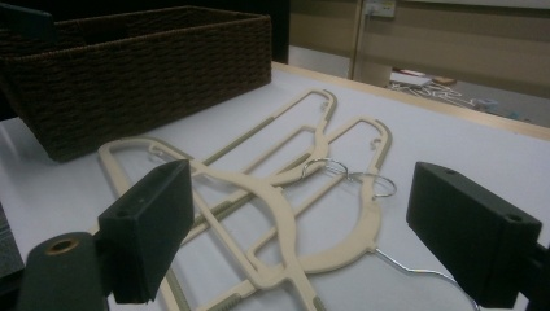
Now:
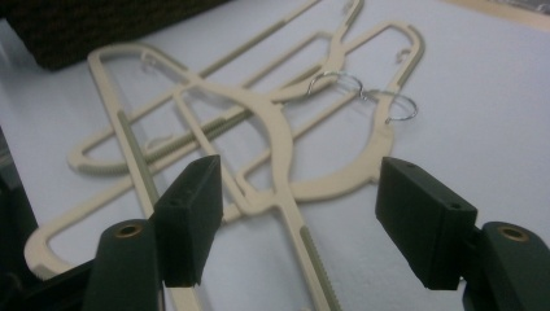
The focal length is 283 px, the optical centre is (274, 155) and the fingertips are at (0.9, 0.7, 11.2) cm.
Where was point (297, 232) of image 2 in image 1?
[311, 303]
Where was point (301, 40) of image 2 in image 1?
[289, 133]
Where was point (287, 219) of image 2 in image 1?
[299, 291]
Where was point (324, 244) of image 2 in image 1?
out of view
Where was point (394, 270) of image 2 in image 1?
out of view
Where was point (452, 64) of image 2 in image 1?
[416, 149]
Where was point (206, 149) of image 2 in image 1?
[217, 229]
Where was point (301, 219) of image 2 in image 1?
[313, 290]
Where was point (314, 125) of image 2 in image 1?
[311, 204]
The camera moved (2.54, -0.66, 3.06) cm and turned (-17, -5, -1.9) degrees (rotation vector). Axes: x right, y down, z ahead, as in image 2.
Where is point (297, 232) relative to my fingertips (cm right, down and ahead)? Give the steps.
Match in image 1: (311, 303)
Lens distortion: small
With the camera's turn undone = (311, 303) rotated by (17, 5, 1.9) degrees = (328, 211)
Shift in x = 328 - 297 = 31 px
Pixels from centre = 328 - 274 = 54 px
Depth = (focal length * move right - pixels from centre * move ahead) / shift = (283 * 2.54 - 54 * 3.06) / 31 = (718.82 - 165.24) / 31 = 553.58 / 31 = 17.9 cm
Right of the camera = (x - centre x) * depth / focal length = (297 - 274) * 17.9 / 283 = 1.5 cm
Down from the camera = (y - centre y) * depth / focal length = (232 - 155) * 17.9 / 283 = 4.9 cm
Offset = (right, down, depth) - fingertips = (1.5, 4.9, 17.9) - (0.9, 0.7, 11.2) = (0.6, 4.2, 6.7) cm
Would the fingertips close on that exact spot? no
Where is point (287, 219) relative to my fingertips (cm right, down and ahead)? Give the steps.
Match in image 1: (299, 291)
Lens distortion: small
With the camera's turn undone = (299, 291) rotated by (17, 5, 1.9) degrees = (318, 200)
Shift in x = 318 - 287 = 31 px
Pixels from centre = 318 - 274 = 44 px
Depth = (focal length * move right - pixels from centre * move ahead) / shift = (283 * 2.54 - 44 * 3.06) / 31 = (718.82 - 134.64) / 31 = 584.18 / 31 = 18.8 cm
Right of the camera = (x - centre x) * depth / focal length = (287 - 274) * 18.8 / 283 = 0.9 cm
Down from the camera = (y - centre y) * depth / focal length = (219 - 155) * 18.8 / 283 = 4.3 cm
Offset = (right, down, depth) - fingertips = (0.9, 4.3, 18.8) - (0.9, 0.7, 11.2) = (0.0, 3.6, 7.6) cm
Would the fingertips close on that exact spot? no
